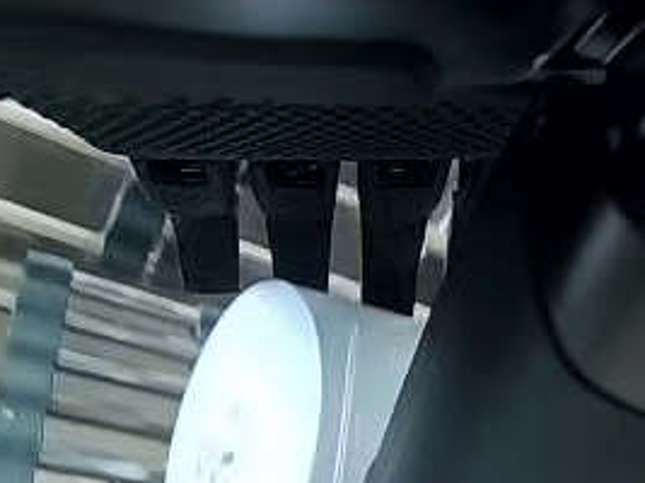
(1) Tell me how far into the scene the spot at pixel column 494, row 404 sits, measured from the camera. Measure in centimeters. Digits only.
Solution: 6.1
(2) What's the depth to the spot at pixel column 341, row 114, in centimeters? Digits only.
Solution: 7.4
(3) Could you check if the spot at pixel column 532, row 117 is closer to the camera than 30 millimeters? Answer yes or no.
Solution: no
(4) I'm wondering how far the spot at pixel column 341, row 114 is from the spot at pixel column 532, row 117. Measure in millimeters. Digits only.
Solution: 19
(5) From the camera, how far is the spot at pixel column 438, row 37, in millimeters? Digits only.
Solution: 52
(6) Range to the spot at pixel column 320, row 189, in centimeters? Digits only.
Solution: 15.8
